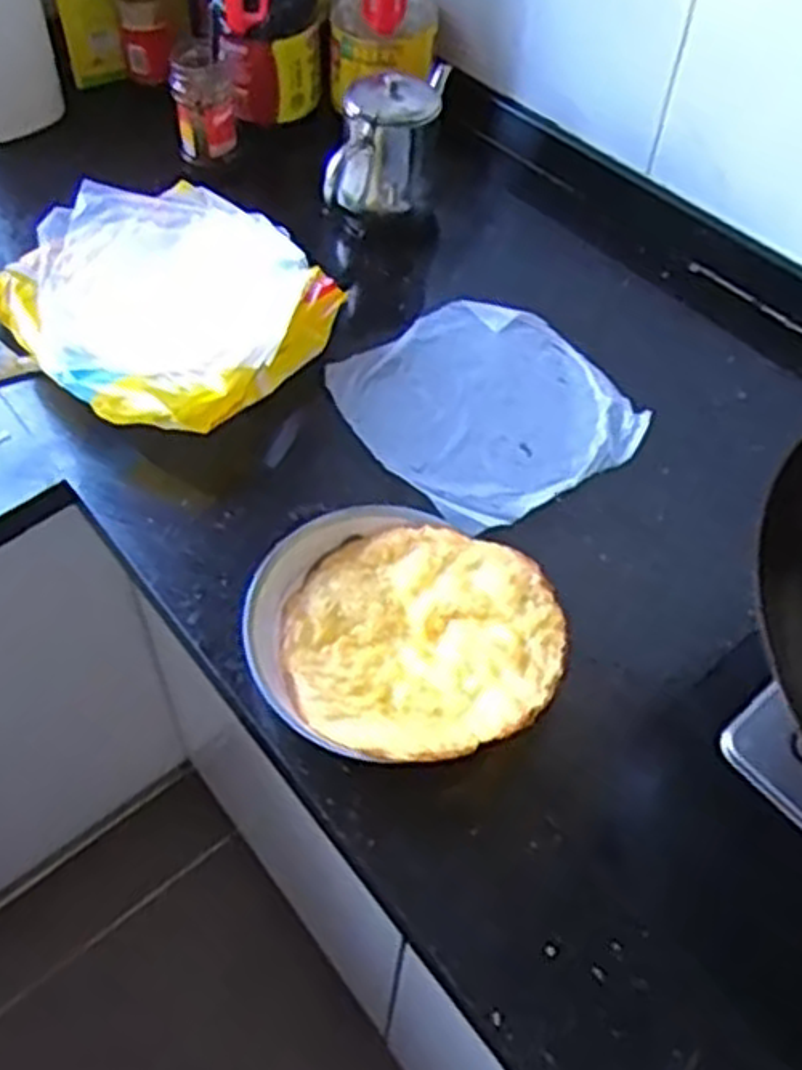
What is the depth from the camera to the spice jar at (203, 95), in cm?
101.3
